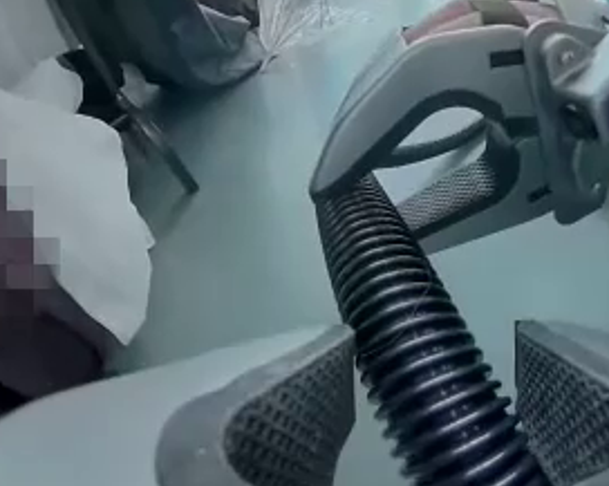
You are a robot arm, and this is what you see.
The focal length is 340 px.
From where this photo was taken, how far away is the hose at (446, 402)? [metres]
0.095 m
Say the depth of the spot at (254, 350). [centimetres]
10.1 cm
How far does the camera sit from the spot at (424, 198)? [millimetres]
164 mm
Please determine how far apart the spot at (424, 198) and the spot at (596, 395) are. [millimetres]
122 mm
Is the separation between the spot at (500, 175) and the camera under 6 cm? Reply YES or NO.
NO
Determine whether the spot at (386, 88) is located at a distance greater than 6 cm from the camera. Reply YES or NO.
YES
